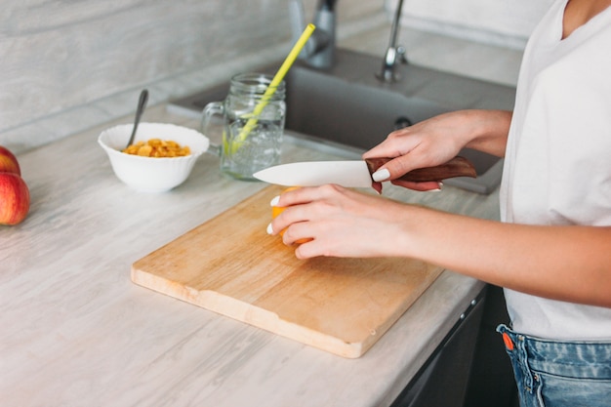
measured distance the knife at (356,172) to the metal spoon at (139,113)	0.32 metres.
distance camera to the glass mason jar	1.63 metres.
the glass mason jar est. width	0.11 metres.
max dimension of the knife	0.27 metres.
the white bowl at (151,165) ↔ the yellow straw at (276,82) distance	0.22 metres.
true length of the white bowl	0.13 metres.
